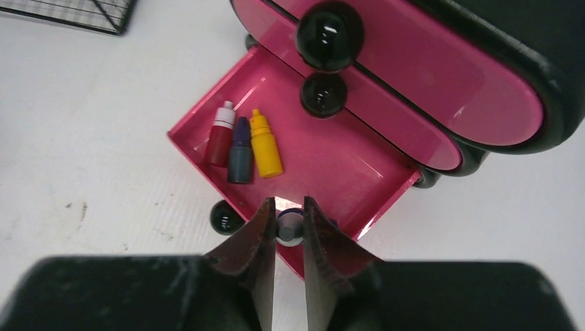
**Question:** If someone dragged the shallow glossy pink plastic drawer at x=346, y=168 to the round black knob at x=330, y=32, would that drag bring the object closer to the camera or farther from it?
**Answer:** closer

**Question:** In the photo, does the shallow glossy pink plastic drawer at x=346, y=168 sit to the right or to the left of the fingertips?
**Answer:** right

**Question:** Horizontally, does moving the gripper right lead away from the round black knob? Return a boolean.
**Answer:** false

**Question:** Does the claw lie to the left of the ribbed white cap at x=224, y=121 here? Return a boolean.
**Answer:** false

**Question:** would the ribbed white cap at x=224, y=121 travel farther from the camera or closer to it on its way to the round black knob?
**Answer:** closer

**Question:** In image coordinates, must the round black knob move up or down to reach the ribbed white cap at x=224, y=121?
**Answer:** down

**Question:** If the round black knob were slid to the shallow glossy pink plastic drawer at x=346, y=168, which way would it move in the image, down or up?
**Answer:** down

